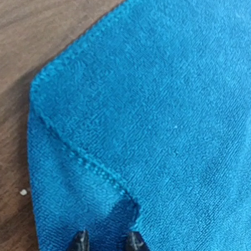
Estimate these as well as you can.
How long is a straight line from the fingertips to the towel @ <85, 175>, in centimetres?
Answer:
3.1 cm.
